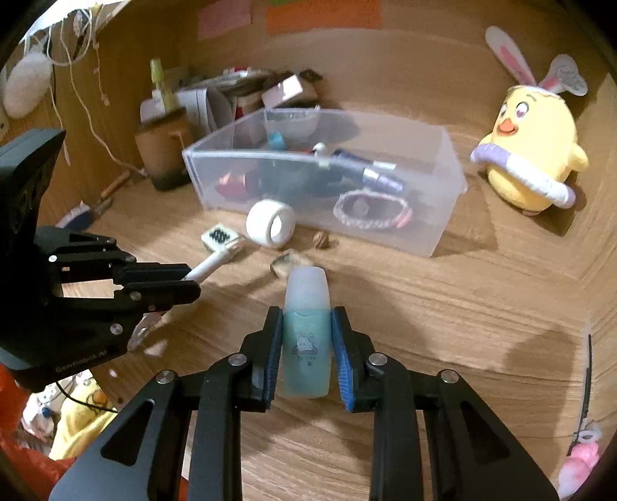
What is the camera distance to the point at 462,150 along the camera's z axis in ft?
1.04

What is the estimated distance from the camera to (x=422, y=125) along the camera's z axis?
232 millimetres

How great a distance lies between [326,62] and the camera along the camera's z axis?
0.31 m

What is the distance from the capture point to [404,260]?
188mm

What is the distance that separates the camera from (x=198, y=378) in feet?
0.23

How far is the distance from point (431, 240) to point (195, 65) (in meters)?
0.60

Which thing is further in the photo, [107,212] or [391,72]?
[107,212]

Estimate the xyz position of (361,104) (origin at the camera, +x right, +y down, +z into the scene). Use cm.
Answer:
(10.0, -26.5, 34.6)

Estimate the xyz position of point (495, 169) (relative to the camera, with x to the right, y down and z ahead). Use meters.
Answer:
(0.236, -0.107, 0.209)

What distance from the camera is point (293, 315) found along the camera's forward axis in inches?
4.64

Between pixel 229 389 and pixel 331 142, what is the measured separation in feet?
1.05

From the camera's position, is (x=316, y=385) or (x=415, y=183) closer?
(x=316, y=385)

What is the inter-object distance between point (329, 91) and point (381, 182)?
310 millimetres

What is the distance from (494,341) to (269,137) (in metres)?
0.35

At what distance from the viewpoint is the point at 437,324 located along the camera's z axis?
0.475 ft

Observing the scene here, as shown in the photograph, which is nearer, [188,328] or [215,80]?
[188,328]

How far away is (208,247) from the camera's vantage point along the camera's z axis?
0.670 ft

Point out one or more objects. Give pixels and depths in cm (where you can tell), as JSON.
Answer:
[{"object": "pen", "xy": [216, 262], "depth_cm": 16.7}, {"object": "yellow plush chick", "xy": [531, 153]}, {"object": "bin", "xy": [443, 215], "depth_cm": 15.3}, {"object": "bead bracelet", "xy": [370, 210]}, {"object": "small nut", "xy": [321, 239], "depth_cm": 20.3}, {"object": "frosted cap", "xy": [308, 304], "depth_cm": 12.0}]
